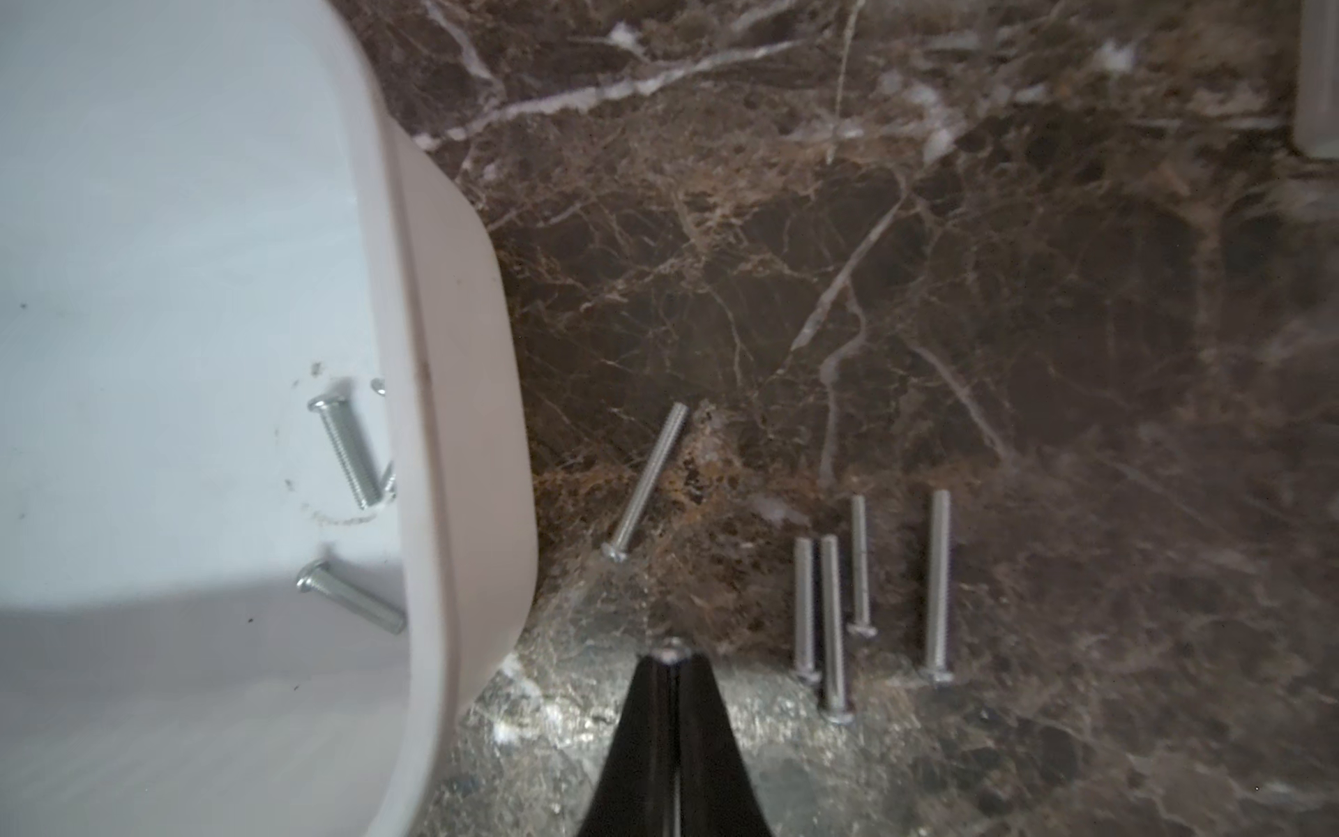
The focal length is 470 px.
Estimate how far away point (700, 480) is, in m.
0.130
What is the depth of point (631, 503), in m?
0.129
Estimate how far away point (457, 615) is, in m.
0.078
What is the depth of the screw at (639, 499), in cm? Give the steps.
Real span ≈ 4.4 cm
Edges: (610, 559), (686, 406)
Apparent span = sqrt((686 - 610)^2 + (559 - 406)^2) = 171 px
Depth = focal length * real span / apparent span = 470 * 4.4 / 171 = 12.1 cm
